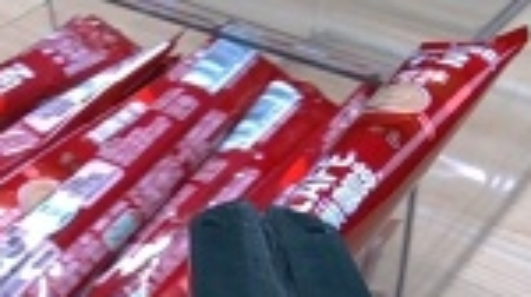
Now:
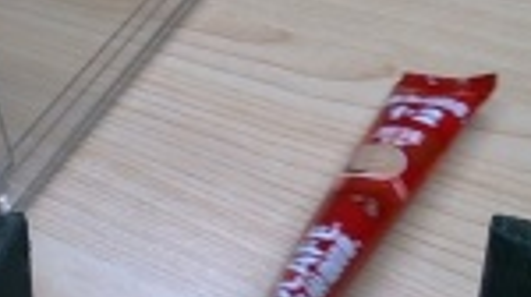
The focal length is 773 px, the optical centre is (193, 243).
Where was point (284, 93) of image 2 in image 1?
out of view
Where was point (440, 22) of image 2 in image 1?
out of view
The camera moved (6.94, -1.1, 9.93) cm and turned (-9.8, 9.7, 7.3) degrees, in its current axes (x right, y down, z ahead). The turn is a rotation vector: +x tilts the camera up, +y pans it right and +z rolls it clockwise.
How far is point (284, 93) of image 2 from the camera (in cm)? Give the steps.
Match in image 1: out of view, so can't triangulate
Depth ≈ 21.2 cm
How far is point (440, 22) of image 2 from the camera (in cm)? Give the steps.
Match in image 1: out of view, so can't triangulate
Depth ≈ 22.8 cm
